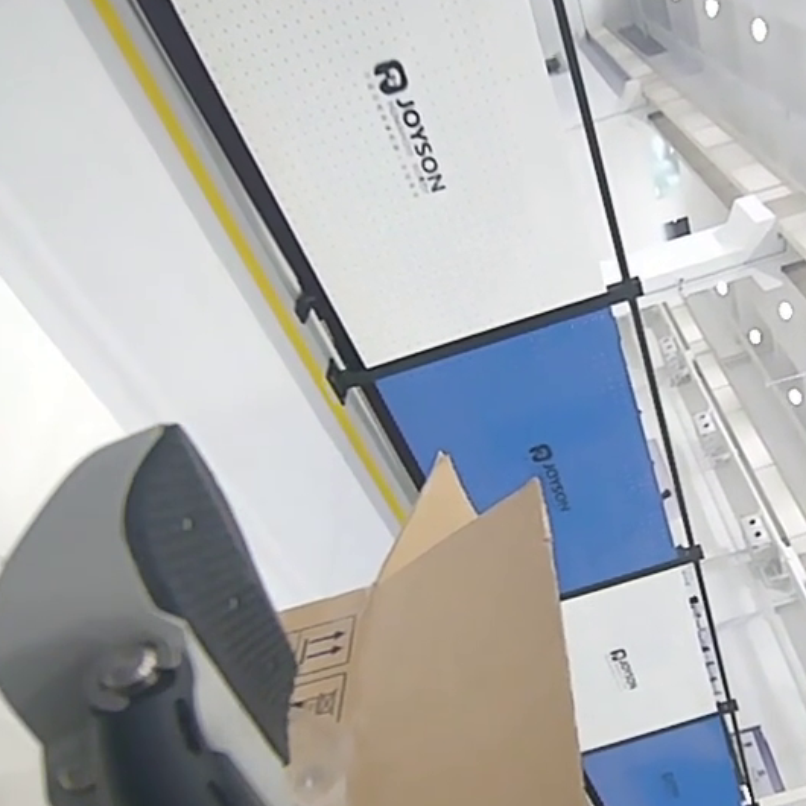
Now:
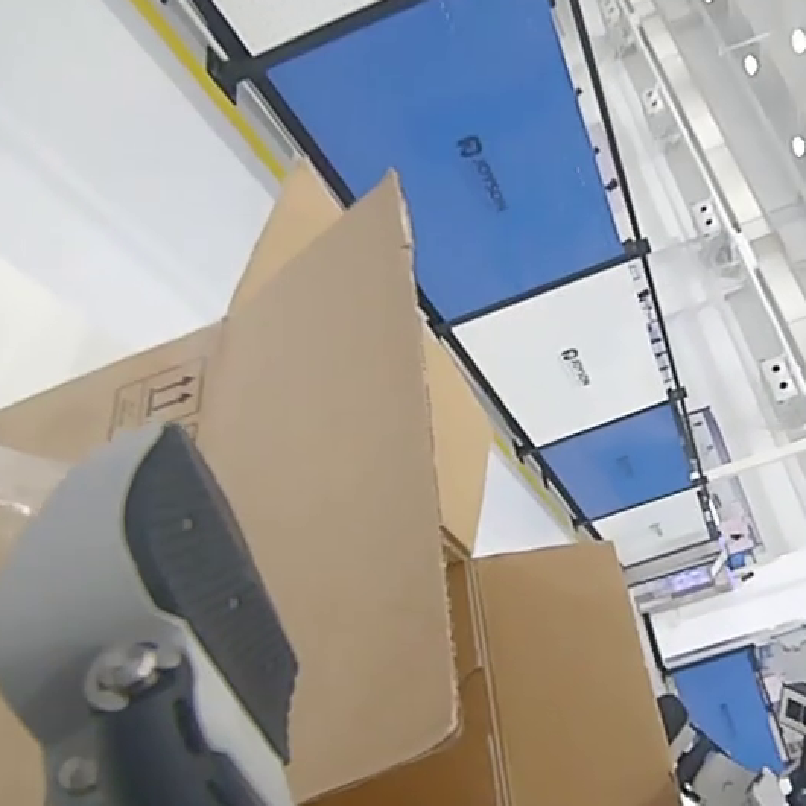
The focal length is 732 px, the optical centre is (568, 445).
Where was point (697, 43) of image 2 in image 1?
[745, 376]
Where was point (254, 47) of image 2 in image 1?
[369, 362]
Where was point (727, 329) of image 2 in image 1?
[778, 643]
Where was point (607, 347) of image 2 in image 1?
[656, 651]
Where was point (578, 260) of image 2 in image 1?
[633, 562]
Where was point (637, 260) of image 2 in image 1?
[690, 565]
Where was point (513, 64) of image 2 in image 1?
[586, 387]
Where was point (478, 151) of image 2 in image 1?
[548, 457]
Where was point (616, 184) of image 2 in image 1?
[671, 493]
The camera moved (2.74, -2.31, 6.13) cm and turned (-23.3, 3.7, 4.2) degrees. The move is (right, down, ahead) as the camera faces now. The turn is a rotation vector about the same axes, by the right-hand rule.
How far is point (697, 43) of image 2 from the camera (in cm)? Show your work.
In image 1: (745, 376)
Lens distortion: small
Corrected for the turn = (745, 376) rotated by (23.3, -3.7, -4.2) degrees = (698, 35)
Disparity in y = 35 - 43 = -8 px, too small to triangulate
Estimated depth ~ 749.4 cm
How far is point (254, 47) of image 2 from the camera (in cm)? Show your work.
In image 1: (369, 362)
Lens distortion: too large to triangulate
Estimated depth ~ 215.9 cm
